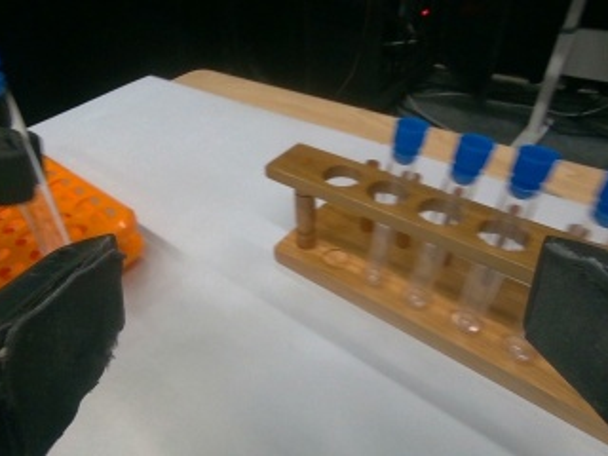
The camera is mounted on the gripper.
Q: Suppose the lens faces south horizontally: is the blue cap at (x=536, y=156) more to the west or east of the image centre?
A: west
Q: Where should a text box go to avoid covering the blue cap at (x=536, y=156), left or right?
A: left
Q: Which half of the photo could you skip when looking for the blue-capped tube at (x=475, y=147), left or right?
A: left
